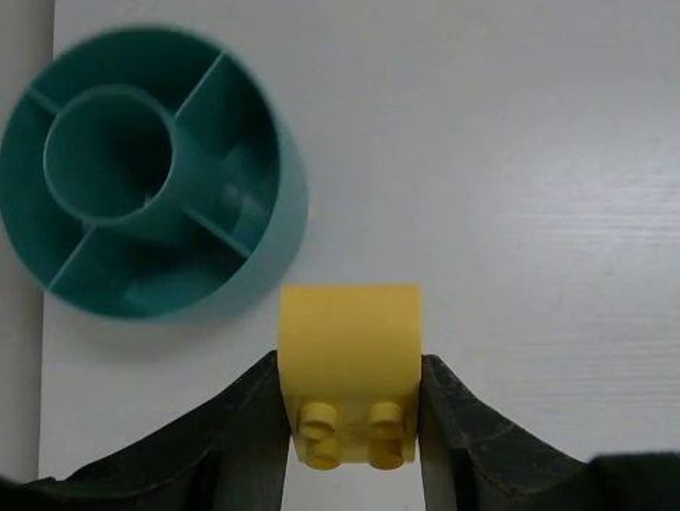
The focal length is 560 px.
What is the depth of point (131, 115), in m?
0.279
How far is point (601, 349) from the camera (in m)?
0.343
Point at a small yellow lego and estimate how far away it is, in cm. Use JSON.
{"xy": [348, 340], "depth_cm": 12.7}
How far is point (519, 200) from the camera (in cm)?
35.2
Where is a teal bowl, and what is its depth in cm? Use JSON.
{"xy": [150, 180], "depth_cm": 34.2}
